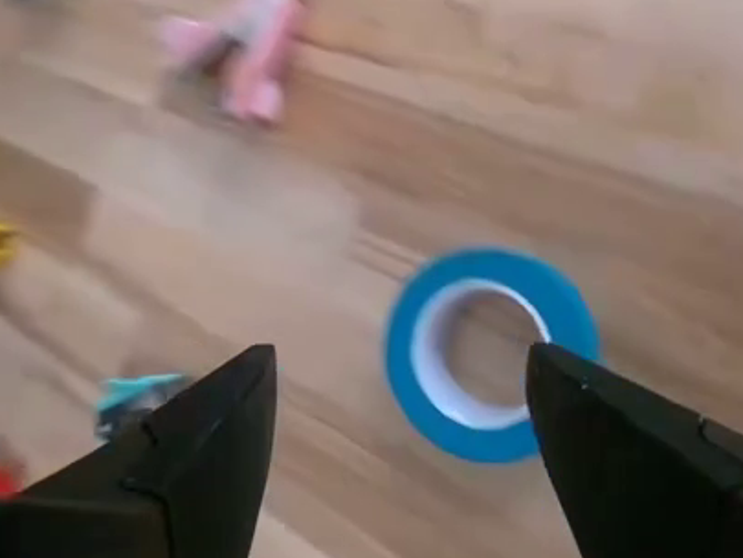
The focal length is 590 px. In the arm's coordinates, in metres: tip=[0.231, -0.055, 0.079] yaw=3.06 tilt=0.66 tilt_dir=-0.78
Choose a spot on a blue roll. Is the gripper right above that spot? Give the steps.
Blue roll: at (490, 353)
Where the gripper would land: (531, 334)
Error right in the picture ≈ -0.013 m
Error up in the picture ≈ -0.007 m
Picture right, in the arm's axes = (cos(yaw), sin(yaw)) = (cos(3.06), sin(3.06)) = (-0.997, 0.082)
Picture up, in the arm's axes = (-sin(yaw), cos(yaw)) = (-0.082, -0.997)
Move = error right × picture right + error up × picture up = -0.013 × (-0.997, 0.082) + (-0.007) × (-0.082, -0.997) = (0.014, 0.006) m
Goal = tip + move = (0.231, -0.055) + (0.014, 0.006) = (0.245, -0.049) m
Length of the move = √(0.014² + 0.006²) = 0.015 m
Lined up (within 0.02 m)? 0.015 < 0.02, so yes
